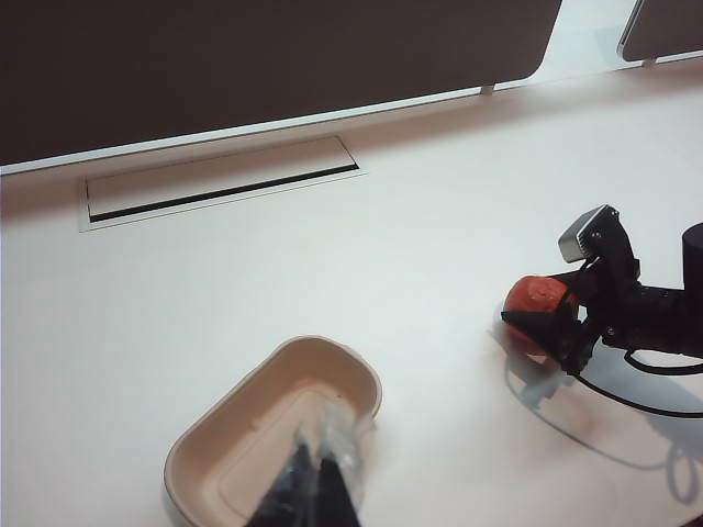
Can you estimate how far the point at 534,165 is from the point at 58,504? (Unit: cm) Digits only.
73.2
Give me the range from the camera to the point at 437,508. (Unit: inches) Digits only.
16.7
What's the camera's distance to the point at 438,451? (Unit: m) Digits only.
0.459
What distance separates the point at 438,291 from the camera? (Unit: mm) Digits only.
594
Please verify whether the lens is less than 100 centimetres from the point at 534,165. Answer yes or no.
yes
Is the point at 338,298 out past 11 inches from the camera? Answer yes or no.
yes
